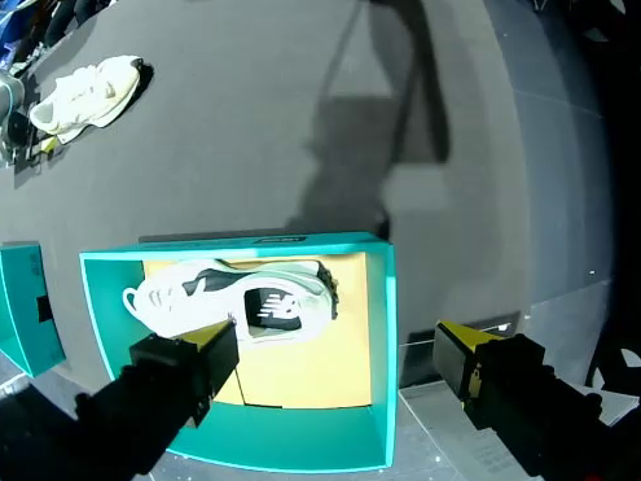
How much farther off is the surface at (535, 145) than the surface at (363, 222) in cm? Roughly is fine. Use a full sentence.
The depth of the surface at (535, 145) exceeds that of the surface at (363, 222) by 55 cm.
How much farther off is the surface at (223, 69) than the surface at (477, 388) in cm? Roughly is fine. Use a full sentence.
The depth of the surface at (223, 69) exceeds that of the surface at (477, 388) by 29 cm.
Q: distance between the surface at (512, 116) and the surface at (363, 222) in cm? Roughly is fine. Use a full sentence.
The 3D distance between the surface at (512, 116) and the surface at (363, 222) comes to 32 cm.
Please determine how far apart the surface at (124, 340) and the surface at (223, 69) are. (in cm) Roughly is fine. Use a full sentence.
In the real scene, the surface at (124, 340) and the surface at (223, 69) are separated by 44 cm, point to point.
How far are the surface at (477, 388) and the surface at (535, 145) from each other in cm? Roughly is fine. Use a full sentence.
The real-world distance between the surface at (477, 388) and the surface at (535, 145) is approximately 136 cm.
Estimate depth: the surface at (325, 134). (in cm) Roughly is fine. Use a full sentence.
The surface at (325, 134) lies at roughly 36 cm from the camera.
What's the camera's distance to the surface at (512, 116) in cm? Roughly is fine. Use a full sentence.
The z-distance from the camera to the surface at (512, 116) is 34 cm.
